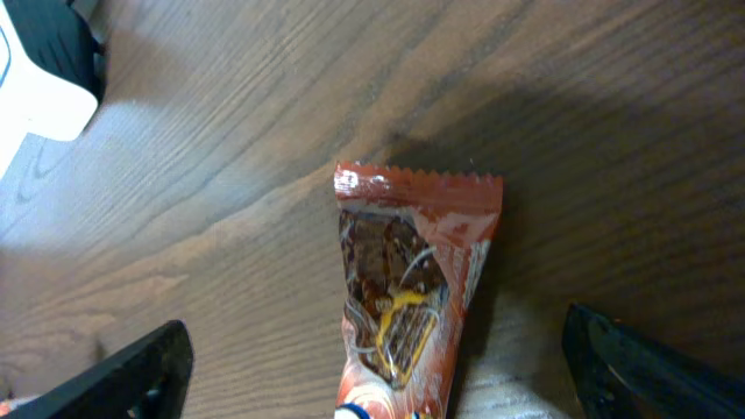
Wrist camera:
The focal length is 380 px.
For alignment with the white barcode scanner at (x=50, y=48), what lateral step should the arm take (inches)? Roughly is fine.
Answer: left: 11
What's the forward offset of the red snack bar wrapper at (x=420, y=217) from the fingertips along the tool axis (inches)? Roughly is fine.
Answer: 1
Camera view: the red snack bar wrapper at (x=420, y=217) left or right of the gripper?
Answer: right
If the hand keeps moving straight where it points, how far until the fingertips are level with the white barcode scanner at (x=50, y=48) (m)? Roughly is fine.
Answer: 0.28
